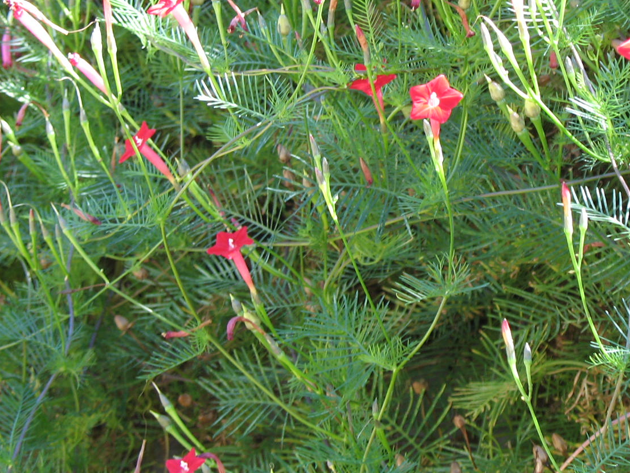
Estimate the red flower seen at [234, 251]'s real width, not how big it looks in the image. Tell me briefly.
Best guess: 19 millimeters.
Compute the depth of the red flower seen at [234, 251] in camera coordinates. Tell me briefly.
Roughly 621 millimeters from the viewpoint.
